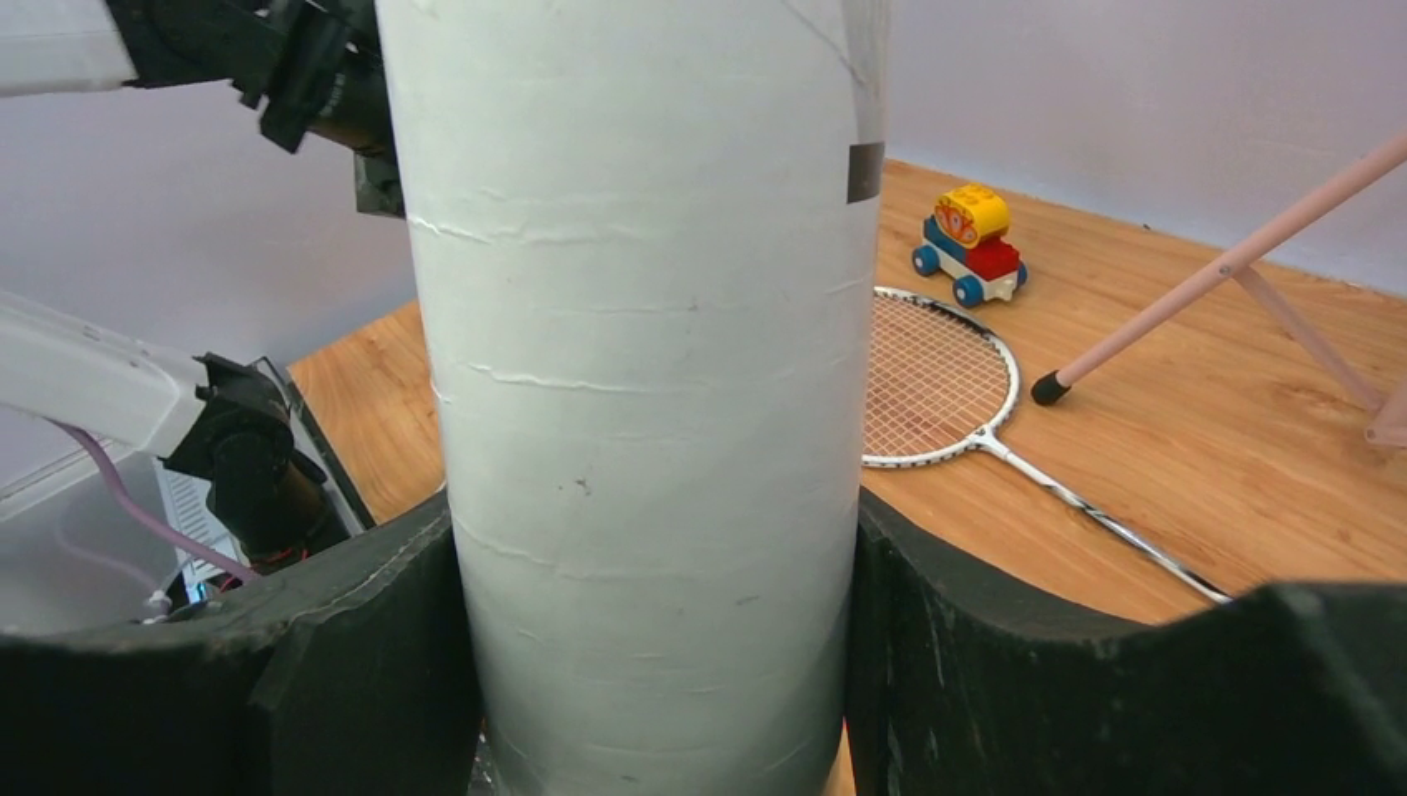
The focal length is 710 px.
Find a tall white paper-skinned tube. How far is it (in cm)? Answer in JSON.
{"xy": [642, 165], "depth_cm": 6.6}
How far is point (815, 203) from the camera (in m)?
0.07
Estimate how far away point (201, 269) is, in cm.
71.4
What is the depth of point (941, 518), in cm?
47.6
